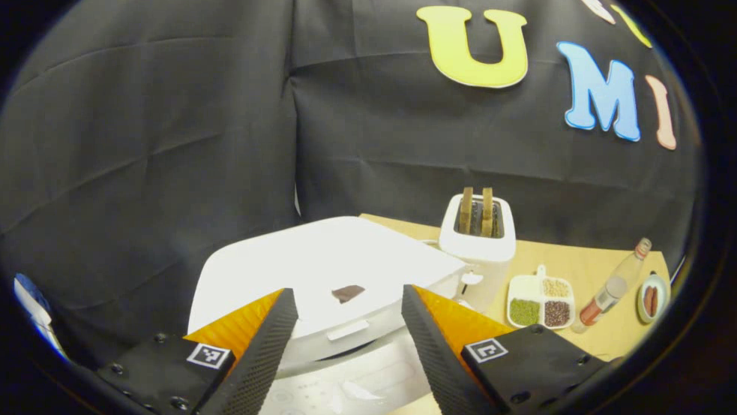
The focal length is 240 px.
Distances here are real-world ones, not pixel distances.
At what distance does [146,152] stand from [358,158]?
0.686 metres

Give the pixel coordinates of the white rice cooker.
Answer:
[323, 269]

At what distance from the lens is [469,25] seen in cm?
46.3

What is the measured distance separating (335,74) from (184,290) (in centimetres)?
101.6

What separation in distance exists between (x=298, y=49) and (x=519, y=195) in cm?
96.5

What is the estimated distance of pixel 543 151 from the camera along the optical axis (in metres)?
0.562

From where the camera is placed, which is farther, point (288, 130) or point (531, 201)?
point (288, 130)

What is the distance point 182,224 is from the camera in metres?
0.589

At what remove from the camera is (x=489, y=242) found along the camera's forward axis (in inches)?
11.59

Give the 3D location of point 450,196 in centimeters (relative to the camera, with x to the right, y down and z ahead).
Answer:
(26.4, -3.5, 74.1)

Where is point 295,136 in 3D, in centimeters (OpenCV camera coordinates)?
(-28.1, -31.0, 86.3)

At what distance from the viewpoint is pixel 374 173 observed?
0.798 metres

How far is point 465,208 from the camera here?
0.352 m

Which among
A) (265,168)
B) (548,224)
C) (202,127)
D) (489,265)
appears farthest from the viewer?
(265,168)

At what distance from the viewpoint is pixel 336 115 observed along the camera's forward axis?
0.753m

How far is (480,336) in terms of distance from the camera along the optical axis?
87 millimetres

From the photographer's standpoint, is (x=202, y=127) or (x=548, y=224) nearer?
(x=202, y=127)

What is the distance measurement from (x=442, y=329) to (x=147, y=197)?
767 millimetres
